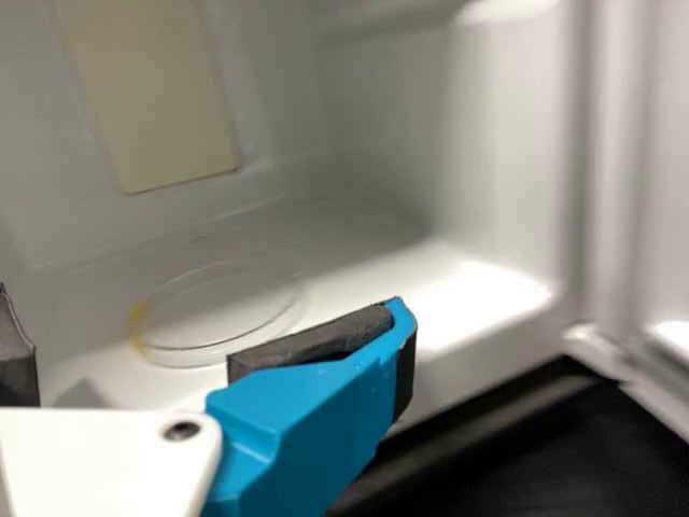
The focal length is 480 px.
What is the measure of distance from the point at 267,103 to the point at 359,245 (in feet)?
0.528

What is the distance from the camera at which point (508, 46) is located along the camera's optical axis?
21.8 cm

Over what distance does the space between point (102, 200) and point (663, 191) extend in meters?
0.390

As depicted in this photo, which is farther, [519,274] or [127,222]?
[127,222]

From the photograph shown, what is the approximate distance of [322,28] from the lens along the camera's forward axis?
0.393 metres

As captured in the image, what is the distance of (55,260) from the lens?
0.402 meters

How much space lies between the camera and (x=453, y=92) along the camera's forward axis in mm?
264

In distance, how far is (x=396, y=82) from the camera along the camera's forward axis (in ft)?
1.039

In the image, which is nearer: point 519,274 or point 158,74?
point 519,274

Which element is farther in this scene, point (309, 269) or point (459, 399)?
point (309, 269)

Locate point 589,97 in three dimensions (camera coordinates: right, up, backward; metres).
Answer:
(0.098, 0.062, -0.192)

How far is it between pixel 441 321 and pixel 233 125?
0.889ft

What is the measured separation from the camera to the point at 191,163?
0.423 meters

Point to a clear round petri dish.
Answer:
(216, 312)

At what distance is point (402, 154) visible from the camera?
33.9cm

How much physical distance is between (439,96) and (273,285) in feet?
0.511

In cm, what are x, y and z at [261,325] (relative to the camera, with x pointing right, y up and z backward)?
(-4.5, -4.1, -27.6)

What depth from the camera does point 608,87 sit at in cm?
18.1
